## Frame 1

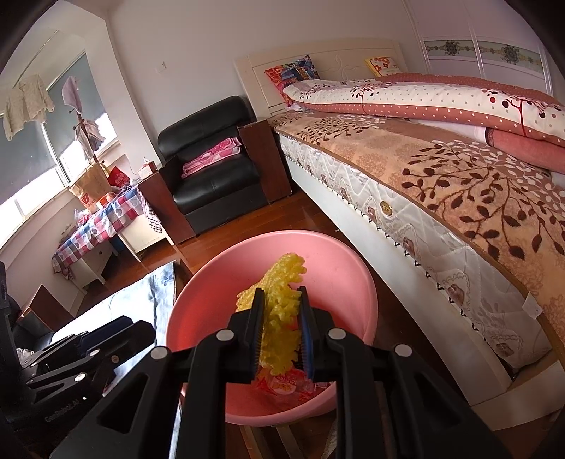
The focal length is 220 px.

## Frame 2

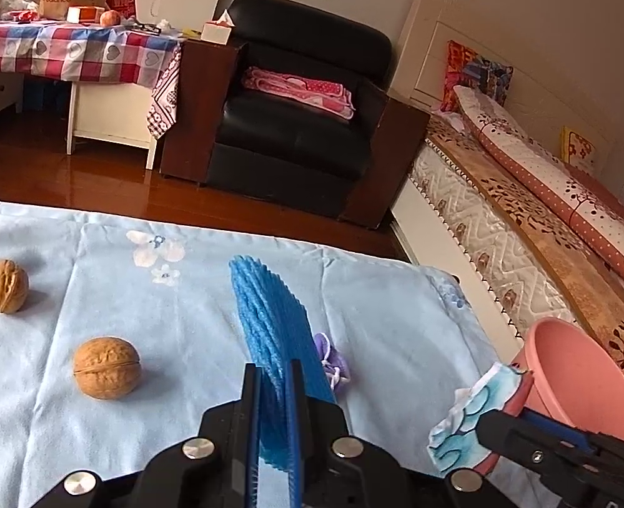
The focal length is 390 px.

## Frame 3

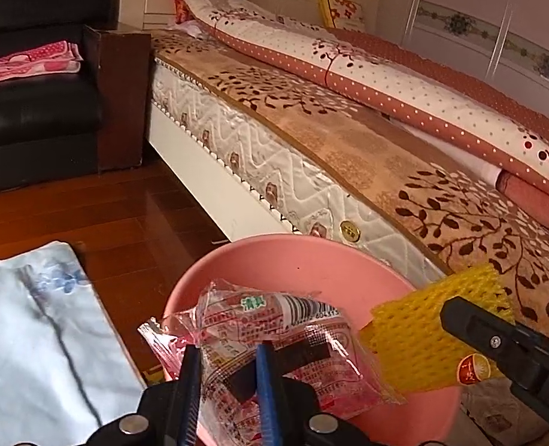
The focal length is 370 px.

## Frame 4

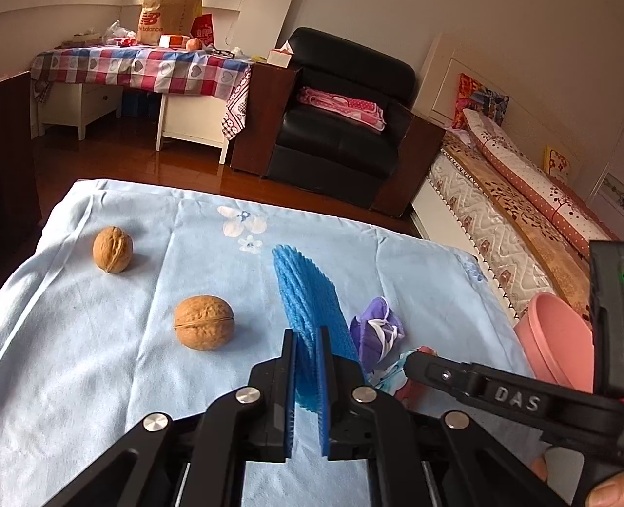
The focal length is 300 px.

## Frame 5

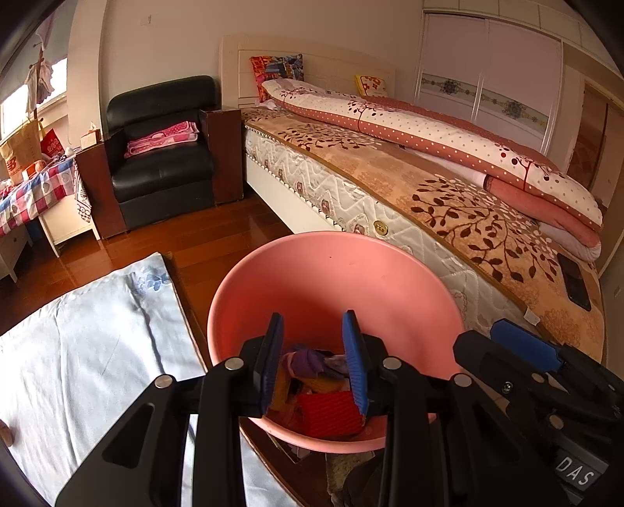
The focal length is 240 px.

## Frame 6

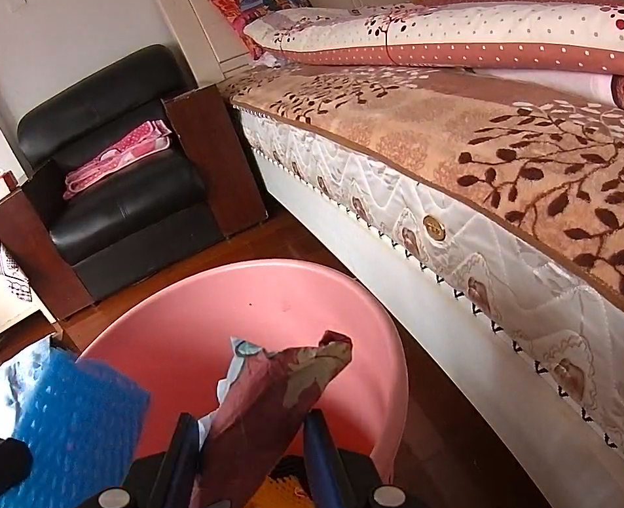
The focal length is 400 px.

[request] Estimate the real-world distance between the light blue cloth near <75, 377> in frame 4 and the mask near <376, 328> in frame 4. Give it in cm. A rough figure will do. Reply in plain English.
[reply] The direct distance between the light blue cloth near <75, 377> in frame 4 and the mask near <376, 328> in frame 4 works out to 21 cm.
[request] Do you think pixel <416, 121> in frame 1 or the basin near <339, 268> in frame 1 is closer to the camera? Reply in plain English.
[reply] Comparing how far pixel <416, 121> in frame 1 and the basin near <339, 268> in frame 1 are from the camera, the nearer is the basin near <339, 268> in frame 1.
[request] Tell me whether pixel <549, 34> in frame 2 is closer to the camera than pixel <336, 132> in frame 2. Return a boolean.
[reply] False
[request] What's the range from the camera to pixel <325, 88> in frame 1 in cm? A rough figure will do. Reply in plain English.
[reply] The range from the camera to pixel <325, 88> in frame 1 is 100 cm.
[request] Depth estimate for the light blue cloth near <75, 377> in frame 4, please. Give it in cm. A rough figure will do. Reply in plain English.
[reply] The camera's distance to the light blue cloth near <75, 377> in frame 4 comes out to 13 cm.
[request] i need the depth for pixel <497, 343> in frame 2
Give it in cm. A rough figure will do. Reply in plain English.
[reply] The range from the camera to pixel <497, 343> in frame 2 is 86 cm.
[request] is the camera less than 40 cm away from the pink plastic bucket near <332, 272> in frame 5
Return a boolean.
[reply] True
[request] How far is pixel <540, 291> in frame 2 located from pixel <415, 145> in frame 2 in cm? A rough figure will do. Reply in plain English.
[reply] From pixel <540, 291> in frame 2 to pixel <415, 145> in frame 2 it is 79 cm.
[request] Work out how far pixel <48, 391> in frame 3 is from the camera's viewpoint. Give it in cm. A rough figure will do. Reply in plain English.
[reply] Relative to the camera, pixel <48, 391> in frame 3 sits at a depth of 19 cm.
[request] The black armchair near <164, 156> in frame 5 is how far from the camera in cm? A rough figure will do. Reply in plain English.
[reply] The black armchair near <164, 156> in frame 5 sits 98 cm from the camera.
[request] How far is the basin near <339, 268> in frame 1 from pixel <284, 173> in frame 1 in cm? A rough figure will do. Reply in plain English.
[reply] The distance from the basin near <339, 268> in frame 1 to pixel <284, 173> in frame 1 is 119 cm.
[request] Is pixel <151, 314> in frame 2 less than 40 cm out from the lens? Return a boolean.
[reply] True
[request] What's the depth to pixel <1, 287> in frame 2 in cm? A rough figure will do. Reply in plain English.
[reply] Pixel <1, 287> in frame 2 is at a depth of 18 cm.
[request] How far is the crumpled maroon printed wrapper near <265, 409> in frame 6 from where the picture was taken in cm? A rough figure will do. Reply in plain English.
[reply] Judging by eye, the crumpled maroon printed wrapper near <265, 409> in frame 6 is 11 cm from the camera.
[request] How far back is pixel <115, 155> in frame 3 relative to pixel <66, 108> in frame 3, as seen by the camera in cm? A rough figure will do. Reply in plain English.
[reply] The front-to-back separation from pixel <66, 108> in frame 3 back to pixel <115, 155> in frame 3 is 22 cm.
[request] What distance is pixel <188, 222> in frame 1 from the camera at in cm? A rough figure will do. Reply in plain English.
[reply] Along the camera's viewing axis, pixel <188, 222> in frame 1 is 135 cm out.
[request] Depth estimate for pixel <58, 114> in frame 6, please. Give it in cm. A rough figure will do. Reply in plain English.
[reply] The z-distance from the camera to pixel <58, 114> in frame 6 is 145 cm.
